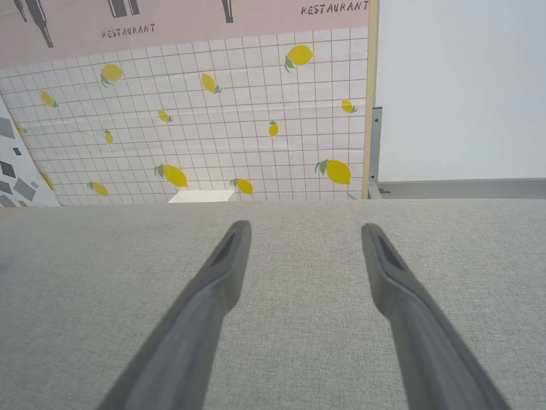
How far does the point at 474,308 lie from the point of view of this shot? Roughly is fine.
About 23 centimetres
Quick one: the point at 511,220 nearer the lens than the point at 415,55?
Yep
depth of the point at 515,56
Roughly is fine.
About 79 centimetres
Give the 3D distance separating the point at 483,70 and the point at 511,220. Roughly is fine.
About 76 centimetres
